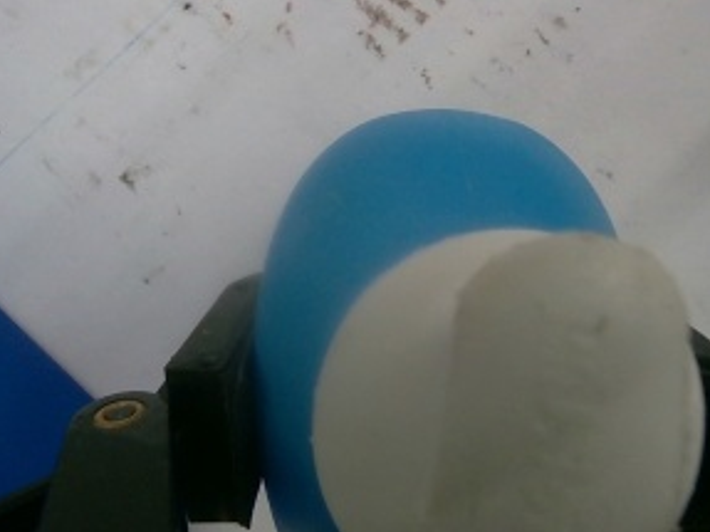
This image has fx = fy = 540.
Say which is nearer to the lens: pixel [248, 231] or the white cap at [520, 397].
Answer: The white cap at [520, 397]
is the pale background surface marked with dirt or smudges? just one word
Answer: yes
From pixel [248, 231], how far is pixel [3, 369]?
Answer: 10.3 centimeters
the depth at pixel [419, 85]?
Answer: 22.7 centimeters
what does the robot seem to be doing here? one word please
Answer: grasping
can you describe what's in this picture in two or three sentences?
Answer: a smooth, rounded blue object with a white, cap-like part on top is seen close up, between the black jaws of a gripper. behind it is a whitish surface with brown smudges and specks, and there's a patch of darker blue at the left edge.
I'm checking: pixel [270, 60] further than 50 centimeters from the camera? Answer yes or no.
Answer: No
